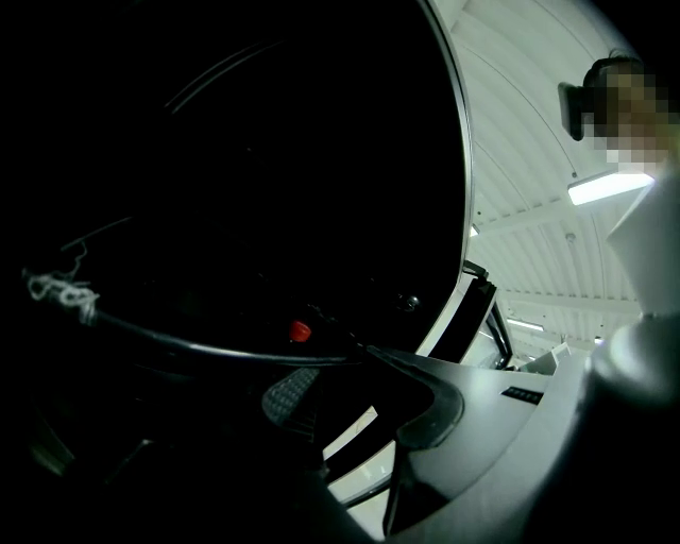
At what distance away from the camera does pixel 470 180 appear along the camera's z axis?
0.09 m

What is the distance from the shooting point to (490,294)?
0.625 ft

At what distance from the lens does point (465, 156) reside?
7.1cm

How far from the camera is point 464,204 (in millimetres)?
102

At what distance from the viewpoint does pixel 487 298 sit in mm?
192

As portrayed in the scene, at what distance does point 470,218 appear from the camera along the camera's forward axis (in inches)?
4.93
